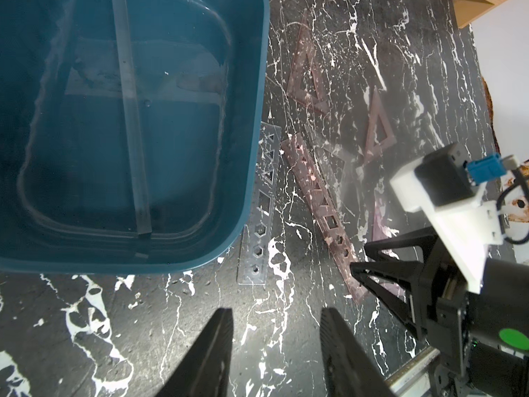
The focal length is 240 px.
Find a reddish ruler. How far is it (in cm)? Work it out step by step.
Position in the image: (317, 206)
Opposite edges: (289, 139), (364, 294)
Span in the image = √((364 − 289)² + (294 − 139)²) = 172 px
Actual span ≈ 20.7 cm
Depth = focal length × actual span ÷ span in the image = 240 × 20.7 ÷ 172 = 28.9 cm
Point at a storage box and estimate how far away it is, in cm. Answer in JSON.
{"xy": [3, 144], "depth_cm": 15.6}
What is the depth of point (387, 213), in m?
0.339
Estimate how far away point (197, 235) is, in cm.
20.9
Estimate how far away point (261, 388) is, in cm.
23.0
